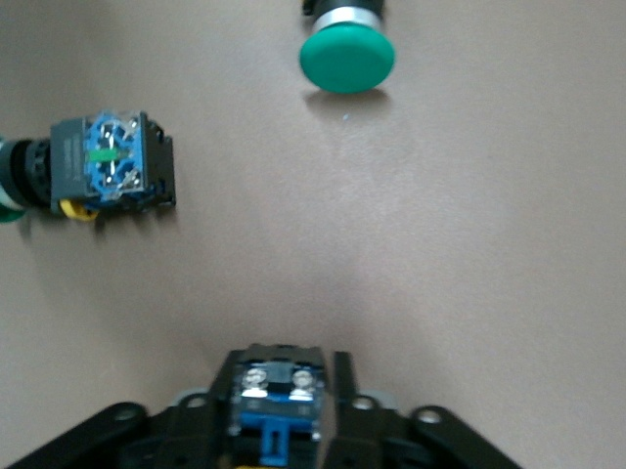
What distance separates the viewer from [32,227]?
0.593 feet

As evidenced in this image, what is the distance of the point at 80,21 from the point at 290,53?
0.110 m

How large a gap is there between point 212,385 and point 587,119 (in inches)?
7.35

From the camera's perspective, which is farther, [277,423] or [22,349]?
[22,349]

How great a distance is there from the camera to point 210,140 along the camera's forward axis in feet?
0.580

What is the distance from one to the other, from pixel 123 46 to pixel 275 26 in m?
0.076

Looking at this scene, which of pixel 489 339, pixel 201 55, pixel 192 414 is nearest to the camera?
pixel 192 414

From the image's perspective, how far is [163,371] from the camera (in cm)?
16.8

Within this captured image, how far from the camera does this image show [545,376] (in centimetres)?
15.4

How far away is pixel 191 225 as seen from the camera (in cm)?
17.4

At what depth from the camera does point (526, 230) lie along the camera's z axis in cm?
16.0

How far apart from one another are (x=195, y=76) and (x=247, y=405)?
0.149 metres

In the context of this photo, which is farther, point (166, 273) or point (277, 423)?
point (166, 273)

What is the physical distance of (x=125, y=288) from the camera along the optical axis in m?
0.173

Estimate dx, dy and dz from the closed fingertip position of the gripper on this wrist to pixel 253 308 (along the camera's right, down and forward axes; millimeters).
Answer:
(-16, -28, 3)

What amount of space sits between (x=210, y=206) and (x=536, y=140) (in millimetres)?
147

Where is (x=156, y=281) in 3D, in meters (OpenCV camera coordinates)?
(-0.073, 0.021, 0.172)

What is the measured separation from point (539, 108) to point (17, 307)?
256mm

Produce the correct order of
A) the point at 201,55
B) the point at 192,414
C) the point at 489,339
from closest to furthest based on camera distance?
1. the point at 192,414
2. the point at 489,339
3. the point at 201,55

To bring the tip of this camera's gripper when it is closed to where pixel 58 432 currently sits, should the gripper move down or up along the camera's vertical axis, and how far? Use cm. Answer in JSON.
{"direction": "down", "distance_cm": 2.9}

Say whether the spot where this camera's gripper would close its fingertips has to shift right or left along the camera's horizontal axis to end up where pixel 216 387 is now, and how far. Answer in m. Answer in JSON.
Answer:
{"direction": "left", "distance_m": 0.023}

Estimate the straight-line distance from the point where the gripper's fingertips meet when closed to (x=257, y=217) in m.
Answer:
0.070

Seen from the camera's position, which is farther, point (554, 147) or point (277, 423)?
point (554, 147)

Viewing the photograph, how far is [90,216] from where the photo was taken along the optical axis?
16.4cm

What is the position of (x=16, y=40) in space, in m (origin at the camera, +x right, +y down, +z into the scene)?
(-0.152, -0.100, 0.192)

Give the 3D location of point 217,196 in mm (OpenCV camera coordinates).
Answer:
(-45, -18, 174)

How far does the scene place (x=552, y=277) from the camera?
0.157 metres
